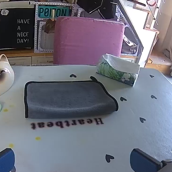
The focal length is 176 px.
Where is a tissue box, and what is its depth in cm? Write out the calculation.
Location: (118, 73)
Edges: (98, 61), (137, 76)
Apparent size = √((137 − 98)² + (76 − 61)²) = 42 px
Actual size ≈ 17.7 cm
Distance = focal length × actual size ÷ apparent size = 176 × 17.7 ÷ 42 = 74.2 cm
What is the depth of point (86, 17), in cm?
169.3
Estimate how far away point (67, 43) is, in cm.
163.9
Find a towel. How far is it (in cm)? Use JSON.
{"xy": [66, 99], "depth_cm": 58.0}
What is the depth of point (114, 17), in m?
1.76
